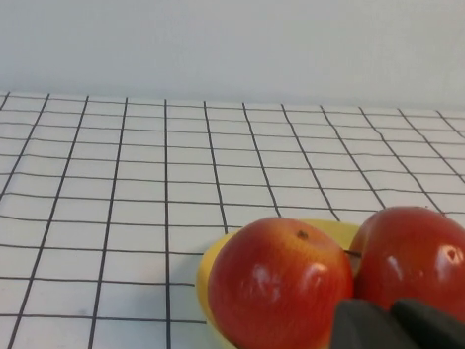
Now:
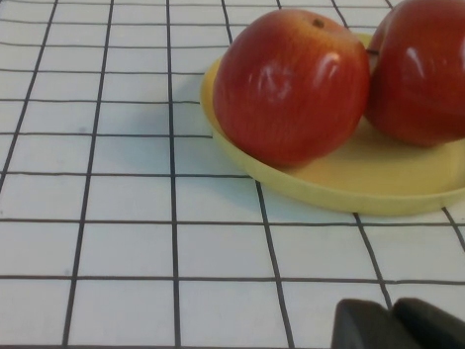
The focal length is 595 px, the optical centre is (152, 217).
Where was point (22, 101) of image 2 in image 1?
[27, 280]
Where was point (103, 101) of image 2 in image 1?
[104, 281]
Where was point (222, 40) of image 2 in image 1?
[216, 219]
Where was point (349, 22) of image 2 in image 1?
[334, 204]
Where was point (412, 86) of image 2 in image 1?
[392, 293]
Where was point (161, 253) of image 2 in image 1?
out of view
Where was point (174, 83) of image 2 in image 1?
[171, 263]
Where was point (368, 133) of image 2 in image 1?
hidden
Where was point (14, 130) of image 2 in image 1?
[18, 312]
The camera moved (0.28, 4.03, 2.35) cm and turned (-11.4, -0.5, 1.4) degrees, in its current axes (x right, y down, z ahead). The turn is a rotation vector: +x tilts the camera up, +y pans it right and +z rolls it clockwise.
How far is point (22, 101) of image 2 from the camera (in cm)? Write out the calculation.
In image 1: (27, 280)
Lens distortion: small
With the camera's turn undone = (27, 280) rotated by (11.4, 0.5, -1.4) degrees = (33, 164)
Disparity in y = 164 - 101 = 63 px
Pixels from centre = 164 - 217 = -53 px
Depth = (focal length * move down - pixels from centre * move ahead) / disparity = (595 * 4.03 - (-53) * 2.35) / 63 = (2397.85 - (-124.55)) / 63 = 2522.4 / 63 = 40.0 cm
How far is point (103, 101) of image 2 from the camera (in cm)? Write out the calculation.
In image 1: (104, 281)
Lens distortion: small
With the camera's turn undone = (104, 281) rotated by (11.4, 0.5, -1.4) degrees = (109, 163)
Disparity in y = 163 - 101 = 62 px
Pixels from centre = 163 - 217 = -54 px
Depth = (focal length * move down - pixels from centre * move ahead) / disparity = (595 * 4.03 - (-54) * 2.35) / 62 = (2397.85 - (-126.9)) / 62 = 2524.75 / 62 = 40.7 cm
